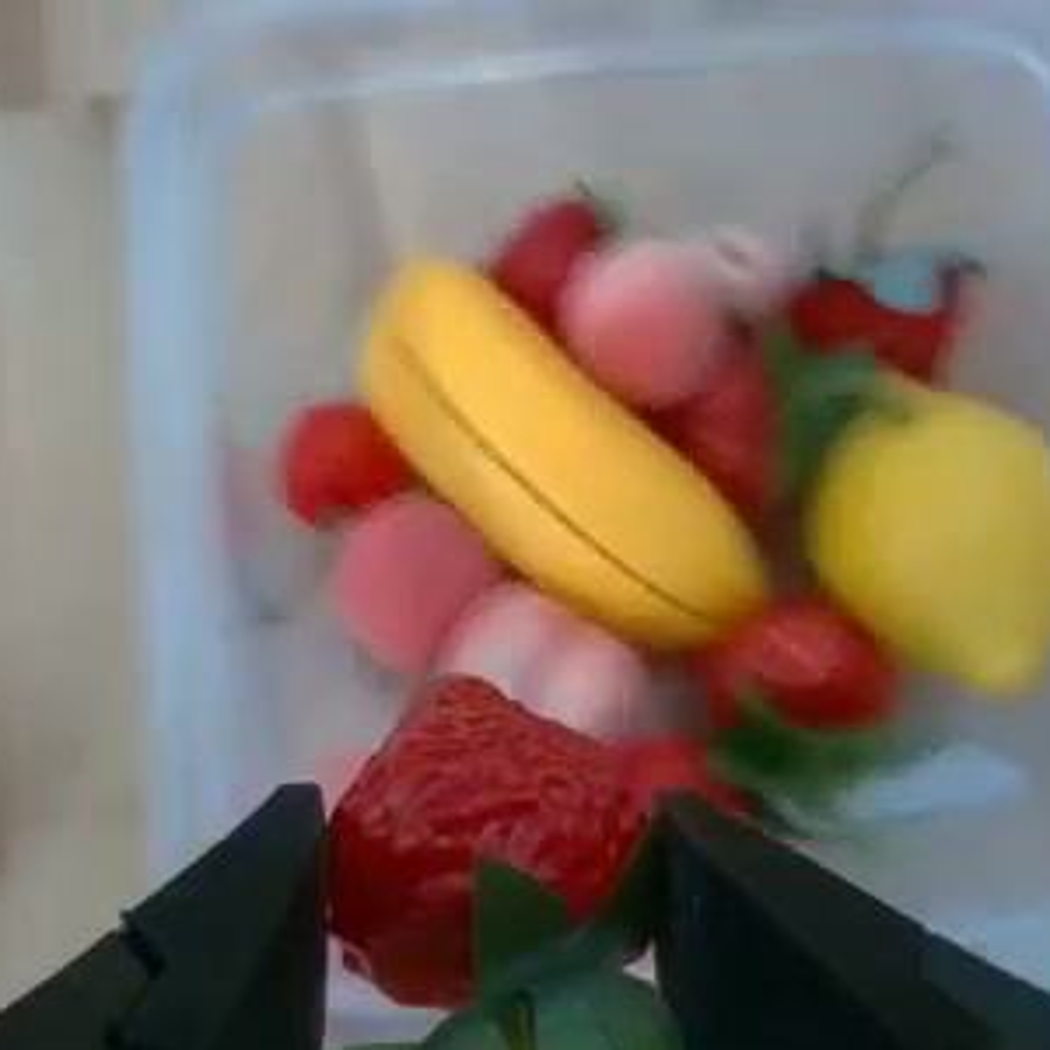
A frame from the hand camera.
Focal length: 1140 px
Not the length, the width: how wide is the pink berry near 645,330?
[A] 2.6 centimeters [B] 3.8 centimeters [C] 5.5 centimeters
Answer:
[A] 2.6 centimeters
